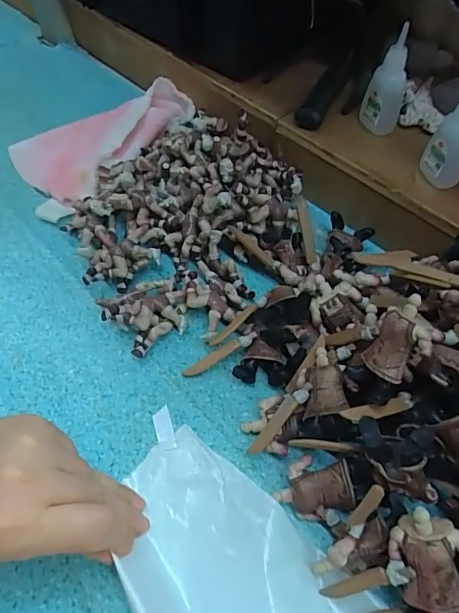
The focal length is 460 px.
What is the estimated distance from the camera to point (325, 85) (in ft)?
1.399

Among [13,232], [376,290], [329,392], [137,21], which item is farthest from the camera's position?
[137,21]

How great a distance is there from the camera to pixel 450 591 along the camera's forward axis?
8.47 inches

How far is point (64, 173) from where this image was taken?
42.7 cm

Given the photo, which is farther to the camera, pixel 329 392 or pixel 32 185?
pixel 32 185

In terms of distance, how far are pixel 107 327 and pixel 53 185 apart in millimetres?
165

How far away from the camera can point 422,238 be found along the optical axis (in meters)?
0.370

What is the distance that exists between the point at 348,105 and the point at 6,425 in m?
0.374

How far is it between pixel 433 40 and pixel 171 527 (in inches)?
18.87

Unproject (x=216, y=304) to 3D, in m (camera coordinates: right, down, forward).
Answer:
(-0.010, -0.001, 0.340)

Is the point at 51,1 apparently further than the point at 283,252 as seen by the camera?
Yes

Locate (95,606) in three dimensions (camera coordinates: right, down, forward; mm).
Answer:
(-73, 164, 250)

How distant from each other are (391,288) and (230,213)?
13.8 centimetres

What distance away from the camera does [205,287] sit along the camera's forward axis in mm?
359

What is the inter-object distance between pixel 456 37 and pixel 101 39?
37.3cm

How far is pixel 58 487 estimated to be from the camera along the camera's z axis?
218 mm

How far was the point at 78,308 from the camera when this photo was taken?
14.11 inches

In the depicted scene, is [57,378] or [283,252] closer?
[57,378]

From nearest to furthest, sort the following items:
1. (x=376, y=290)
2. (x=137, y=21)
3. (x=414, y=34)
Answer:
(x=376, y=290), (x=414, y=34), (x=137, y=21)

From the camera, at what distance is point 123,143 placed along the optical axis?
434 mm

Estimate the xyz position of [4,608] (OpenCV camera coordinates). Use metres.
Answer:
(-0.123, 0.164, 0.249)

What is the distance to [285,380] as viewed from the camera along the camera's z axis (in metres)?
0.310

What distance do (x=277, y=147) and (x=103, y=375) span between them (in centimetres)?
24.7
